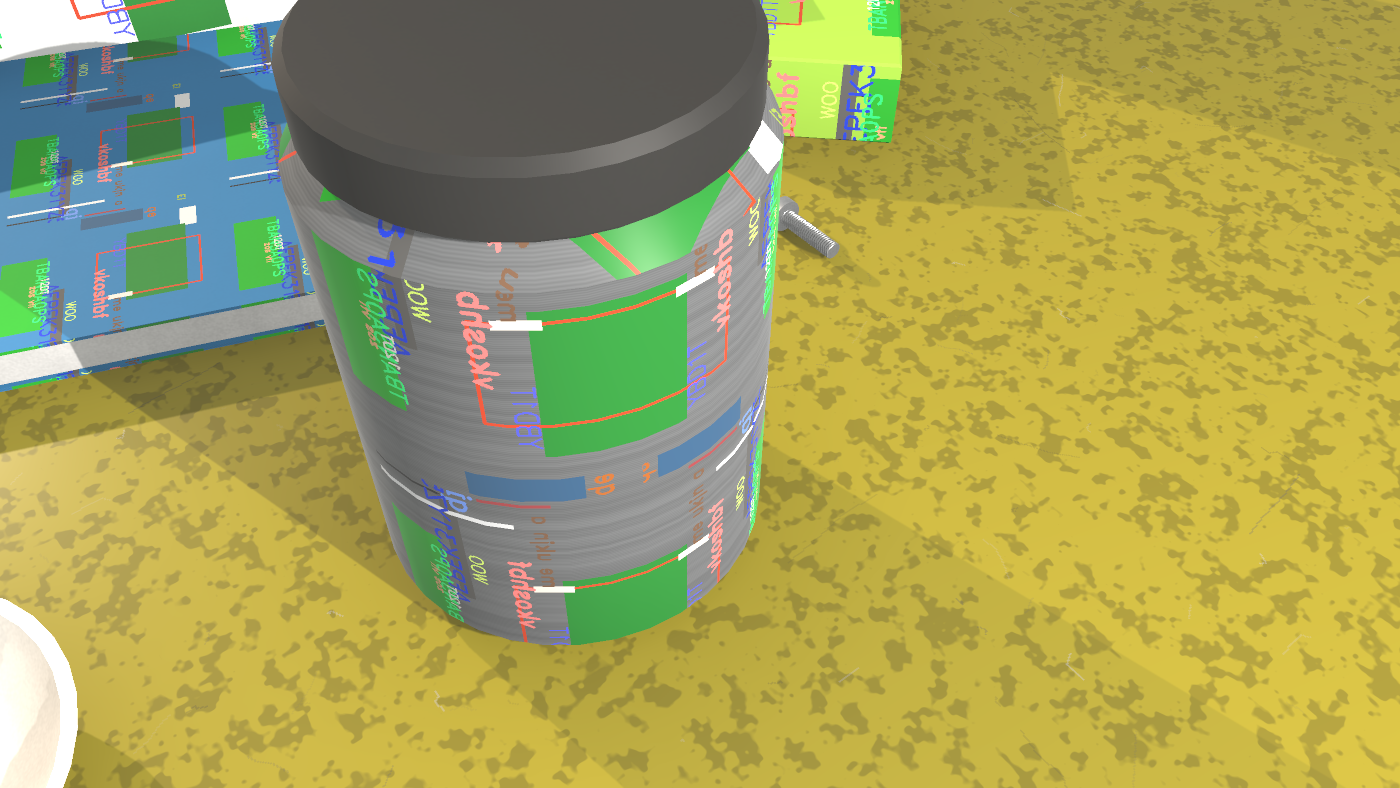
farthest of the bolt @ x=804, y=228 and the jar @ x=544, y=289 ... the bolt
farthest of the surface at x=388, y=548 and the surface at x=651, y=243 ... the surface at x=388, y=548
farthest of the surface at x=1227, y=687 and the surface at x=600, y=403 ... the surface at x=1227, y=687
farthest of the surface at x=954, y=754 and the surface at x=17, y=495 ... the surface at x=17, y=495
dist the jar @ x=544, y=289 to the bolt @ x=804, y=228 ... 17.3 centimetres
